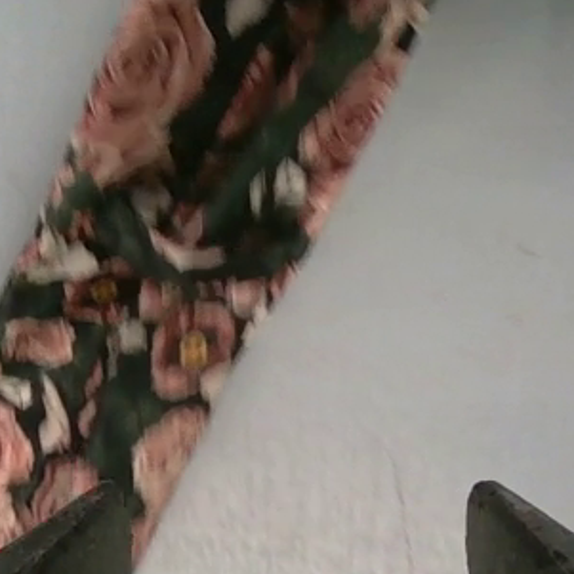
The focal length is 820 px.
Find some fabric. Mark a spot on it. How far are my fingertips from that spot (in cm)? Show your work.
Where the fingertips would meet: at (294, 500), depth ≈ 14.9 cm
Fabric: at (254, 61), depth ≈ 17.4 cm
Forward = object depth - fingertip depth = 17.4 - 14.9 = 2.5 cm
Right of the fingertips ≈ -0.9 cm
Down from the fingertips ≈ -9.0 cm
Distance = √(forward² + right² + down²) = √(2.5² + (-0.9)² + (-9.0)²) = 9.4 cm
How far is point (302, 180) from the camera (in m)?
0.188
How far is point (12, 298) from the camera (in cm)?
21.8
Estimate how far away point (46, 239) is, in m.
0.203
